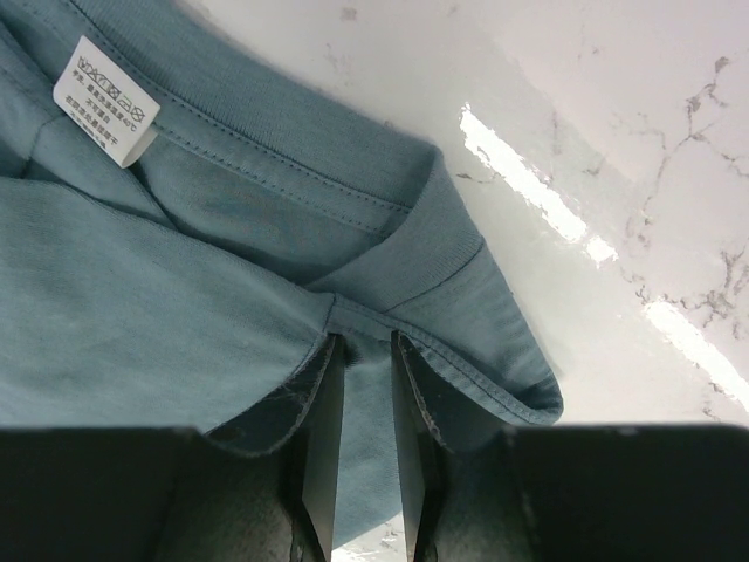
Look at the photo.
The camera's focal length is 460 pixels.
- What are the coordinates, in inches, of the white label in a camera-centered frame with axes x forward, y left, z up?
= (4.6, 2.8, 1.9)
